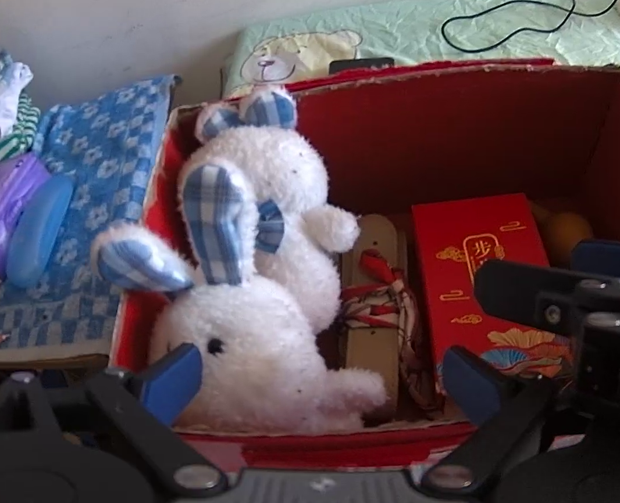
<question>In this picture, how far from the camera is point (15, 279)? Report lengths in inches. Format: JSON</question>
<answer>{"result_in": 14.4}</answer>
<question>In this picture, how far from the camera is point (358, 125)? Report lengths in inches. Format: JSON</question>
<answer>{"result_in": 9.9}</answer>
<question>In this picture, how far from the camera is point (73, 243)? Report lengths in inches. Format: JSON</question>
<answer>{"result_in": 15.9}</answer>
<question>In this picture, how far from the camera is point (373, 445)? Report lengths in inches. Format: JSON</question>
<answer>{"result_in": 5.0}</answer>
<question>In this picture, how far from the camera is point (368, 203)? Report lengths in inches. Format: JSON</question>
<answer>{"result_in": 11.8}</answer>
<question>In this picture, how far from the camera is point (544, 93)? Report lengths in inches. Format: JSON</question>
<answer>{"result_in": 8.9}</answer>
